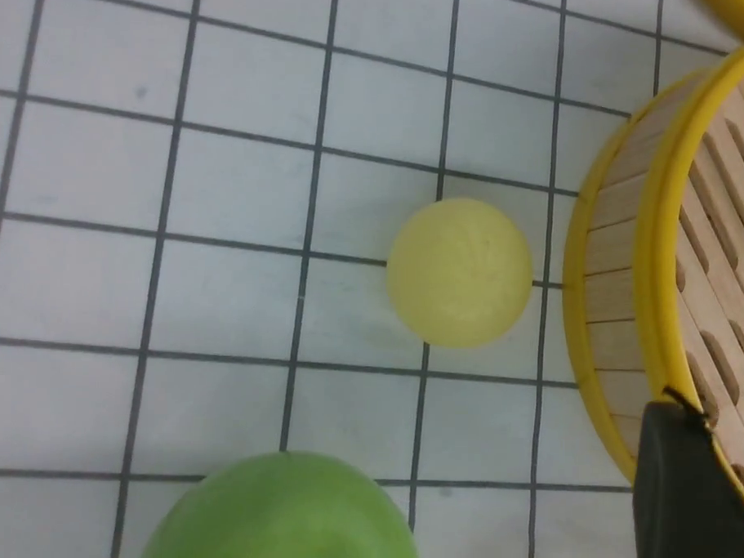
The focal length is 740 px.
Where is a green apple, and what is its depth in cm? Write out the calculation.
Position in the image: (288, 506)
Edge pixels: (175, 505), (394, 505)
Apparent size = 394 − 175 = 219 px
Actual size ≈ 6.0 cm
Depth = focal length × actual size / apparent size = 740 × 6.0 / 219 = 20.3 cm
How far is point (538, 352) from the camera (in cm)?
29.4
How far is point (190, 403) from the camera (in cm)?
24.6
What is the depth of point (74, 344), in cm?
23.7
